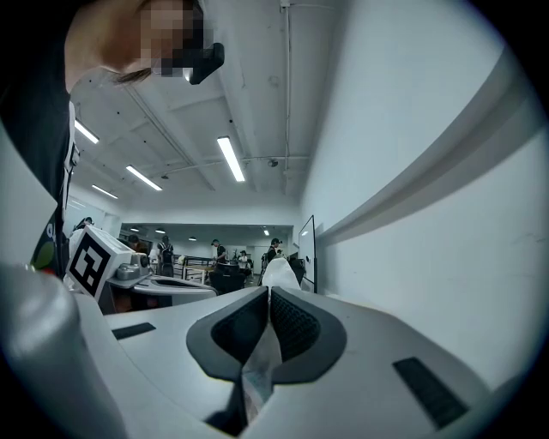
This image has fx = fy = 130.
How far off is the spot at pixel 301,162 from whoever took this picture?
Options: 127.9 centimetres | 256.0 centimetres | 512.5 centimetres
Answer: 256.0 centimetres
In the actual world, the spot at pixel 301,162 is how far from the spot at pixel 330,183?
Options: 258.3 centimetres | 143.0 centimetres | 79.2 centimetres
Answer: 143.0 centimetres
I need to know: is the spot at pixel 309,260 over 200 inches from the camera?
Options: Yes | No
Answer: No
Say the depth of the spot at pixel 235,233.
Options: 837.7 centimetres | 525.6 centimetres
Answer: 525.6 centimetres
